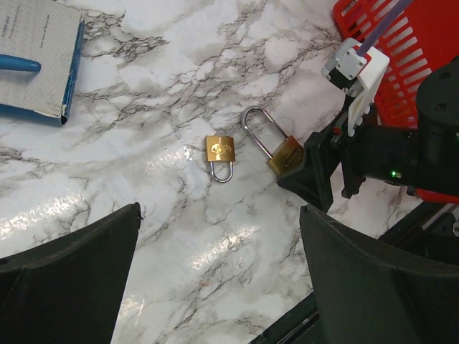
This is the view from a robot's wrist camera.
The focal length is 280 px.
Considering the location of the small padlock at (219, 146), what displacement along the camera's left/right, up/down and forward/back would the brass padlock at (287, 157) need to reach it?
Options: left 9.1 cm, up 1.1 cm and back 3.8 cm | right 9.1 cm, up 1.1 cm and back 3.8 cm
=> left 9.1 cm, up 1.1 cm and back 3.8 cm
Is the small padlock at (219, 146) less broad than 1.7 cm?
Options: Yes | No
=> No
